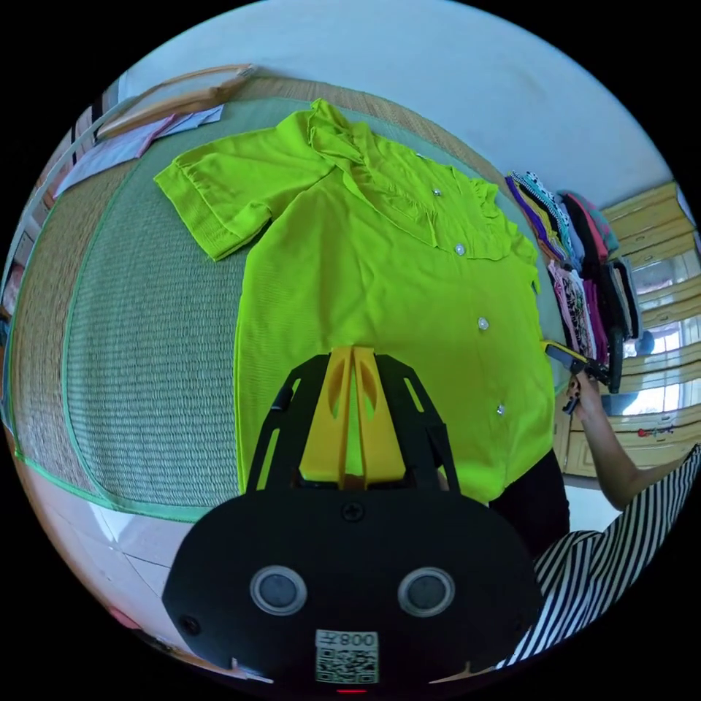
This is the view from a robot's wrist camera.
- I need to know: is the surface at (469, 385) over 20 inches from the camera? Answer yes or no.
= no
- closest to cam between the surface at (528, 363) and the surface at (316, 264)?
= surface at (316, 264)
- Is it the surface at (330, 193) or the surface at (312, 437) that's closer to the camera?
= surface at (312, 437)
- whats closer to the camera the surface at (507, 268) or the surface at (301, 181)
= surface at (301, 181)
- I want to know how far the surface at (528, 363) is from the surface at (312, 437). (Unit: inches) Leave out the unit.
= 18.8
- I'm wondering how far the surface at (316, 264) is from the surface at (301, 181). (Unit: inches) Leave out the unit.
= 5.1
